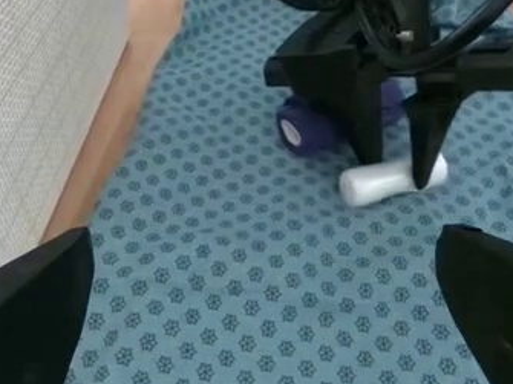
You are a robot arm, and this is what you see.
1. How far is the small white tube at (x=391, y=181) beyond where the jaws currently end, along the gripper axis?
A: 449 millimeters
B: 214 millimeters
B
2. How far is the dark blue block at (x=310, y=124) beyond where the jaws currently end, along the gripper axis?
A: 1105 millimeters
B: 254 millimeters
C: 530 millimeters
D: 2304 millimeters
B
3. Where is the dark blue block at (x=310, y=124) left-right relative to the gripper fingers, and how far?
A: right by 59 millimeters
B: left by 59 millimeters
A
4. For alignment with the small white tube at (x=391, y=181), what lateral step should the arm take?
A: right by 109 millimeters
B: left by 109 millimeters
A
